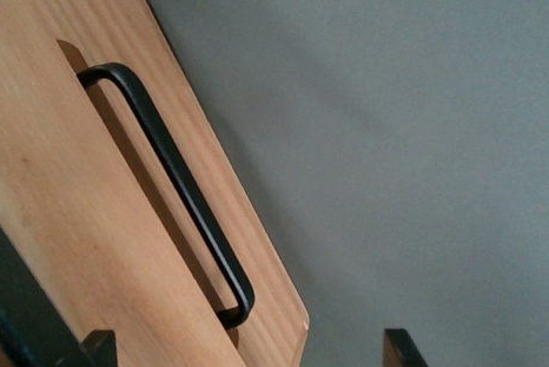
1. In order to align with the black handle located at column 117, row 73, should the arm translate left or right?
left
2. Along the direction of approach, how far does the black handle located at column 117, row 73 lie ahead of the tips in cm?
about 9.6 cm
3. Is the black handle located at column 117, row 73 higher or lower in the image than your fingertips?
higher
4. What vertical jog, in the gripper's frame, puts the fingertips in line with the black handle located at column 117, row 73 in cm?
9.8 cm up
